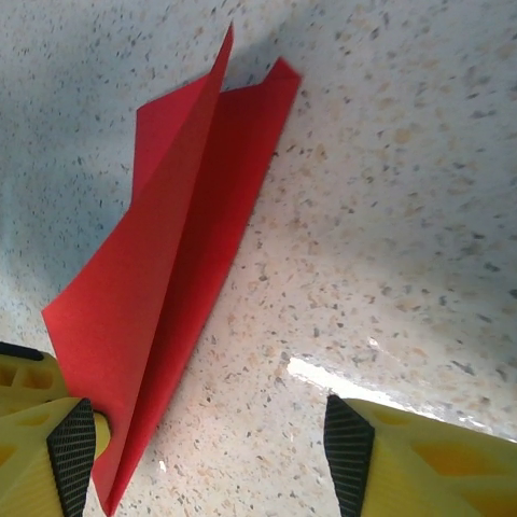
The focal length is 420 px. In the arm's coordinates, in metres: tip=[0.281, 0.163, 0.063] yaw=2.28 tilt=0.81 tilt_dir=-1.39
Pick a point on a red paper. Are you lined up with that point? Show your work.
Red paper: at (127, 322)
Spot straight below the gripper: (329, 359)
Offset right in the image ≈ -0.045 m
Offset up in the image ≈ 0.014 m
Image right, in the arm's axes = (cos(yaw), sin(yaw)) = (cos(2.28), sin(2.28)) = (-0.651, 0.759)
Image up, in the arm's axes = (-sin(yaw), cos(yaw)) = (-0.759, -0.651)
Move = offset right × image right + offset up × image up = -0.045 × (-0.651, 0.759) + 0.014 × (-0.759, -0.651) = (0.019, -0.043) m
Target = tip + move = (0.281, 0.163) + (0.019, -0.043) = (0.300, 0.120) m
Distance to move = √(0.019² + (-0.043)²) = 0.047 m
Lined up (within 0.02 m)? 0.047 ≥ 0.02, so no
